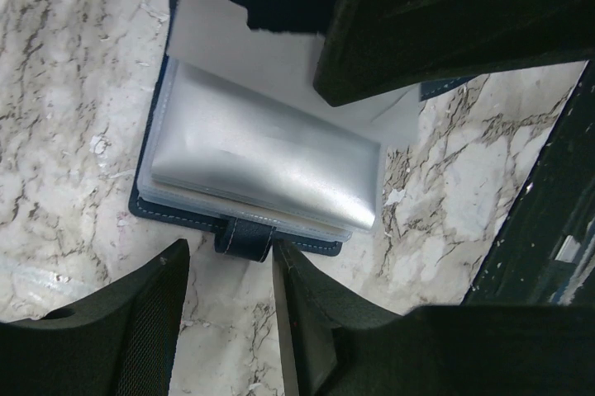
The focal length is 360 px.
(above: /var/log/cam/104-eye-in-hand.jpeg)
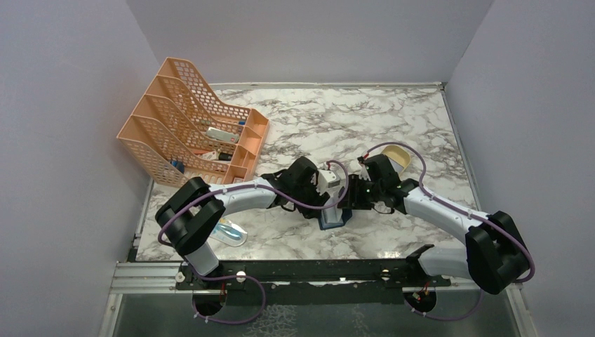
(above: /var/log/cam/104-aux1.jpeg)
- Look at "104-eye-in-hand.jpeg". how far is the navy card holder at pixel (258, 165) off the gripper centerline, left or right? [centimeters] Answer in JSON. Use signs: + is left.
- {"left_cm": -1.1}
